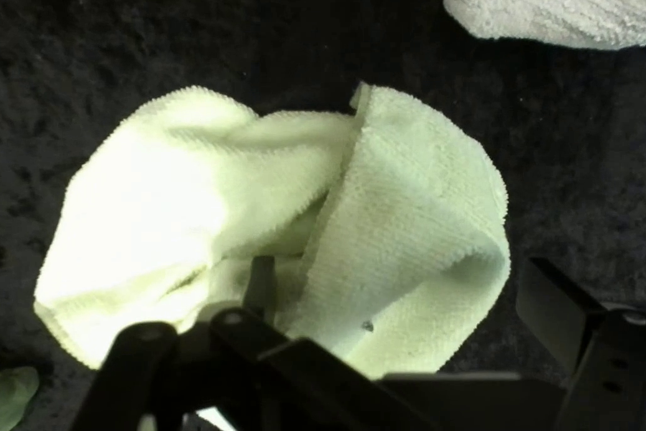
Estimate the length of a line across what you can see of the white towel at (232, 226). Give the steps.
Actual size ≈ 17.9 cm
Edge pixels: (59, 220), (505, 236)
Size in the image = √((505 − 59)² + (236 − 220)²) = 446 px
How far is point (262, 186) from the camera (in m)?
0.164
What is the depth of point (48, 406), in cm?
24.9
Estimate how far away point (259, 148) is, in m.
0.166
